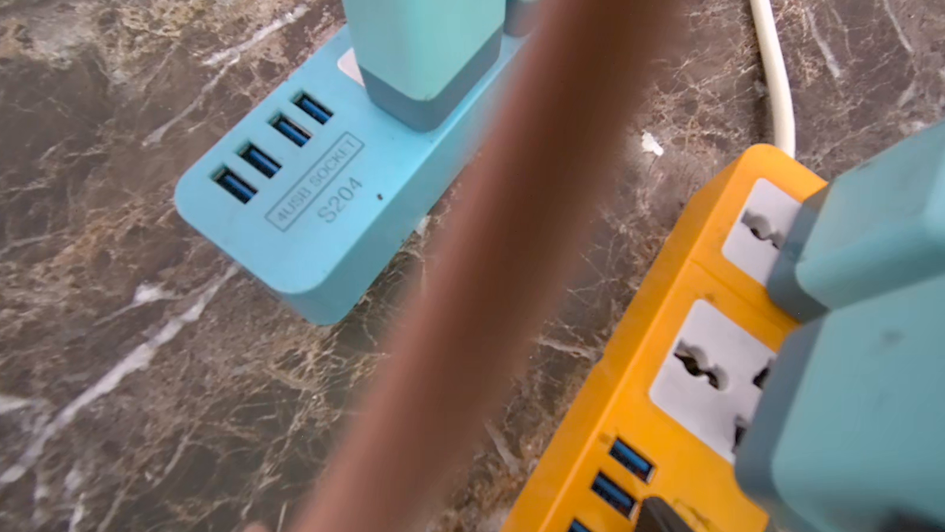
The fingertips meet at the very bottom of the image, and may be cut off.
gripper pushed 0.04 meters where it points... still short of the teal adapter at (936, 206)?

No

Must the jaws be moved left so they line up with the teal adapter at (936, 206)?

No

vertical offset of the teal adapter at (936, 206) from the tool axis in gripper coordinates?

Up by 0.066 meters

